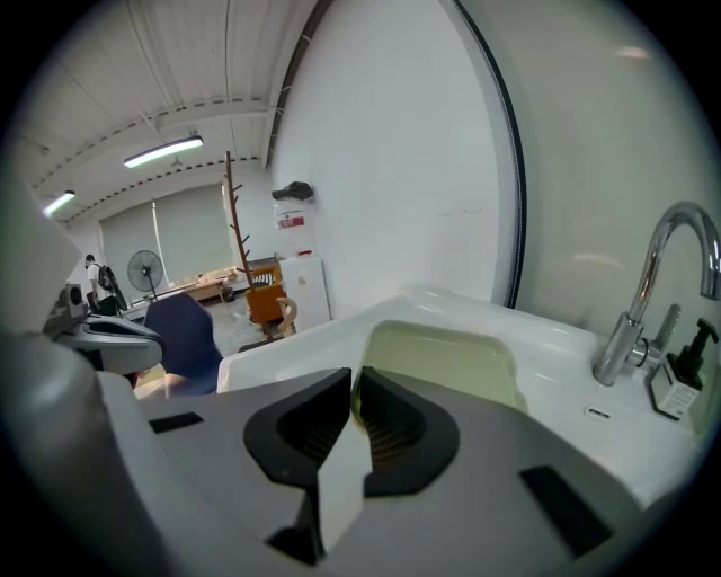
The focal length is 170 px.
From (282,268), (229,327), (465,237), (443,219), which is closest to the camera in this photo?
(465,237)

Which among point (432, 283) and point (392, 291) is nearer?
point (432, 283)

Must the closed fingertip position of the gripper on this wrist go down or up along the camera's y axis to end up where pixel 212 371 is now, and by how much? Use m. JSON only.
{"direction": "down", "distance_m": 0.418}

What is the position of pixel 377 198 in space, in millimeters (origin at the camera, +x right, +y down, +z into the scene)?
(64, -305, 563)

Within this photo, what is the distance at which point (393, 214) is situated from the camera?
1.703 ft

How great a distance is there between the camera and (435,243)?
41.8cm

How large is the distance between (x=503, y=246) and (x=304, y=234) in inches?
44.74

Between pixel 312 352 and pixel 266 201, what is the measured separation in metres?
4.107

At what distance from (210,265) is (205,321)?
11.148 ft

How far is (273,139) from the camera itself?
2.197 metres

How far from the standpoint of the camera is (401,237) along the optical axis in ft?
1.697

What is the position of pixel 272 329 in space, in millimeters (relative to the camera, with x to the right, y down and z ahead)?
(-1067, 546, 1896)

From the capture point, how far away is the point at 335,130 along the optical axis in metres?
0.670

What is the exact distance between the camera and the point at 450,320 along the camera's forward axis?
14.77 inches

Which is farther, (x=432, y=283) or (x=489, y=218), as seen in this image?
(x=432, y=283)

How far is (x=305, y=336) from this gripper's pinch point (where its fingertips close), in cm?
27.3

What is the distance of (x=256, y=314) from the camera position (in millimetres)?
1683

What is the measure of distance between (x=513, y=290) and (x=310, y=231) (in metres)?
1.176

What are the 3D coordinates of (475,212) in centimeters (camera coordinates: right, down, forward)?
(24.9, -15.5, 30.7)

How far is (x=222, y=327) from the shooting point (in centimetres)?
208.0

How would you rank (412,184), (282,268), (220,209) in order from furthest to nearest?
(220,209), (282,268), (412,184)

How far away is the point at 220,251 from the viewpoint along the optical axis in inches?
123.95

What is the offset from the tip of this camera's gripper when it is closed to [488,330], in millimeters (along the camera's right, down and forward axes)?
(281, 45, 199)

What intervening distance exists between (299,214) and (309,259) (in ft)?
1.056

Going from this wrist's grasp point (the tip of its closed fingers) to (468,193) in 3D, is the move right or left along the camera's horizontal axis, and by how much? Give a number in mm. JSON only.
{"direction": "right", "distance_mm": 243}

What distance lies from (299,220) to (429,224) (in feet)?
3.130

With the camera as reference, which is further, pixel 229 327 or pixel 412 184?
pixel 229 327
